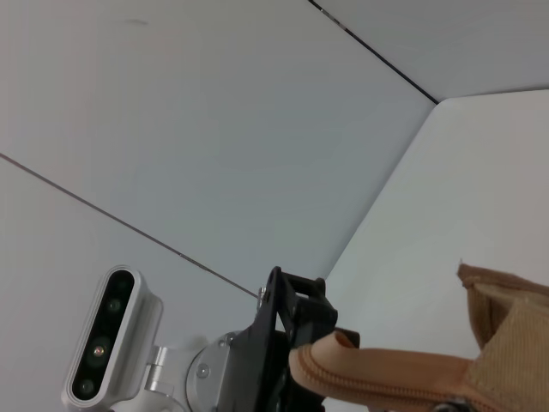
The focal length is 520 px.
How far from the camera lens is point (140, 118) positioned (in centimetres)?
69.8

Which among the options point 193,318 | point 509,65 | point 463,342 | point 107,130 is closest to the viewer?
point 463,342

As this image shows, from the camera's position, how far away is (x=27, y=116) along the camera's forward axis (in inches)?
25.95

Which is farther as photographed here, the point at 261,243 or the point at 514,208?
the point at 261,243

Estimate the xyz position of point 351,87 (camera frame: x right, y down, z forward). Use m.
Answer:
(0.106, -0.179, 0.776)

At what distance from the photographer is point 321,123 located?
0.772 meters

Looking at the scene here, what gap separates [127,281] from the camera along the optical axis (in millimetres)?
347

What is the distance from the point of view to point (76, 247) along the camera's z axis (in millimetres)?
698

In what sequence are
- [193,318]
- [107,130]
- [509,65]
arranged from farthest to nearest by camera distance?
1. [193,318]
2. [107,130]
3. [509,65]

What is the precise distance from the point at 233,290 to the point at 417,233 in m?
0.282

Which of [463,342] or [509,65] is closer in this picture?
[463,342]

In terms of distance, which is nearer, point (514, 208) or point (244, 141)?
point (514, 208)

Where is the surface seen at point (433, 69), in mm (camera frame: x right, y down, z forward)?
(212, -190, 724)

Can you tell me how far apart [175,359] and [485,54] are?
0.492m

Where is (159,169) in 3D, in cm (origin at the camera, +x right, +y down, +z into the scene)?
(-16.5, -5.2, 71.5)

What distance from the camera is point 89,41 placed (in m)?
0.667

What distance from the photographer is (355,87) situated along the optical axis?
778 millimetres

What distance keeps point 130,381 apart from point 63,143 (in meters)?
0.432

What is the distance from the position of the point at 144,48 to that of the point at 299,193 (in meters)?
0.295

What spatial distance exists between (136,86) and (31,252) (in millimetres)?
257

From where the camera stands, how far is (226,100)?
727 millimetres

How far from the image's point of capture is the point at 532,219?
0.511 m

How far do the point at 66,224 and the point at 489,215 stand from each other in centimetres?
52.3
